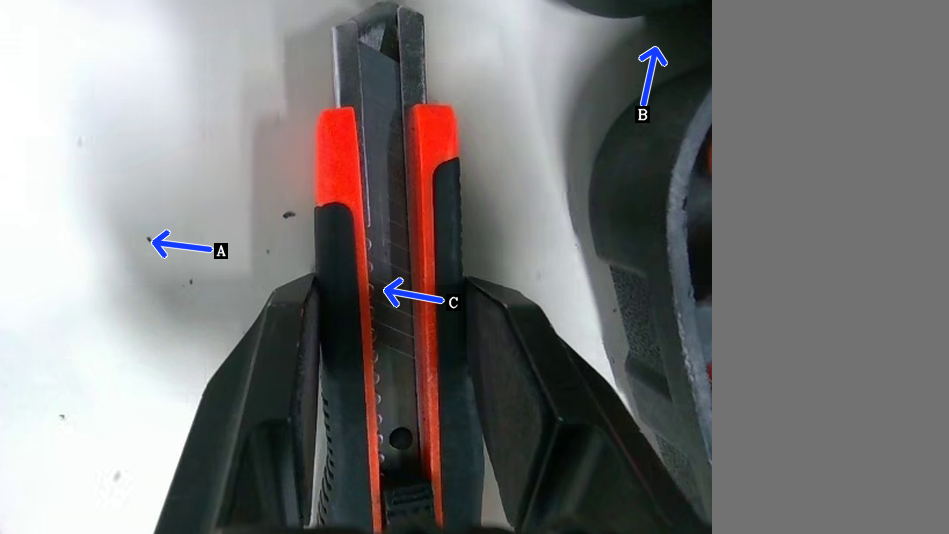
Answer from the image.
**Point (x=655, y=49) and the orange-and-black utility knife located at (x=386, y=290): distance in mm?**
Straight line: 85mm.

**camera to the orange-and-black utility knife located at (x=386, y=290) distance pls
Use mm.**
Roughly 96mm from the viewpoint.

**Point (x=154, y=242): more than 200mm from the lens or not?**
No

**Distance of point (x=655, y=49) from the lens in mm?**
About 106mm from the camera.

